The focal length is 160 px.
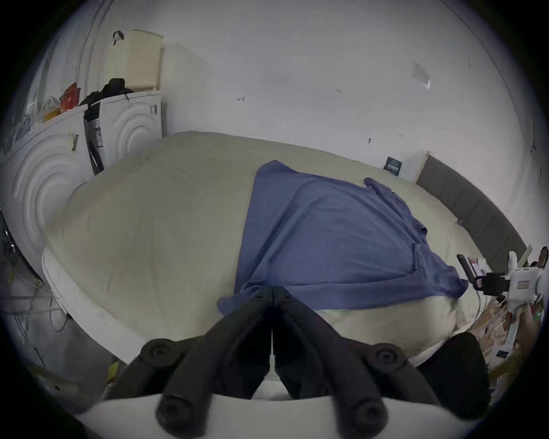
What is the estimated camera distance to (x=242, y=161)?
1.952 feet

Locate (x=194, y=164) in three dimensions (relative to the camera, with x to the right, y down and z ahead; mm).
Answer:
(-293, -202, 520)

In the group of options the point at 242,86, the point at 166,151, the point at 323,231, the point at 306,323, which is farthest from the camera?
the point at 242,86

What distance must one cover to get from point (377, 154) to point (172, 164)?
1359mm

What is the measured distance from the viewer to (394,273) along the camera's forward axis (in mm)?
271

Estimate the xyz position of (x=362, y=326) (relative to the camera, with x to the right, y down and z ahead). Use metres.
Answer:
(0.142, 0.172, 0.199)

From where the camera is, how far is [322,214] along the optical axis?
1.296 ft

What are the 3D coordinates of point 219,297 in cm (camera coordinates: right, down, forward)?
(-8.1, 11.2, 21.0)

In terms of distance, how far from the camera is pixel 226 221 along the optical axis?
12.89 inches

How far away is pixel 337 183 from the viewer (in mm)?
539

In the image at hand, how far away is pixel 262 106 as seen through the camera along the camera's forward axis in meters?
0.928

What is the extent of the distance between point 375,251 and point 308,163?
528mm

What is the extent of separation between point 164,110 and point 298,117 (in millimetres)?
1070

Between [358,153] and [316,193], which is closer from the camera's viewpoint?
[316,193]

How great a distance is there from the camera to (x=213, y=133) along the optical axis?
3.306ft

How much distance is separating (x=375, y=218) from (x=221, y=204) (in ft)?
1.416

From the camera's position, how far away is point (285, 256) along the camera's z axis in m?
0.288

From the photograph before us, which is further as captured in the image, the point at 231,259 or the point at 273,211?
the point at 273,211

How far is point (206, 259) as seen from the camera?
0.251 metres

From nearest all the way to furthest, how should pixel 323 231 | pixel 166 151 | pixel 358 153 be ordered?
pixel 323 231, pixel 166 151, pixel 358 153

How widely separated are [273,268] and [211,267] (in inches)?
4.05

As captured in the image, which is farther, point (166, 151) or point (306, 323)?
point (166, 151)

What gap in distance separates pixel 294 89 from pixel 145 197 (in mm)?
1062
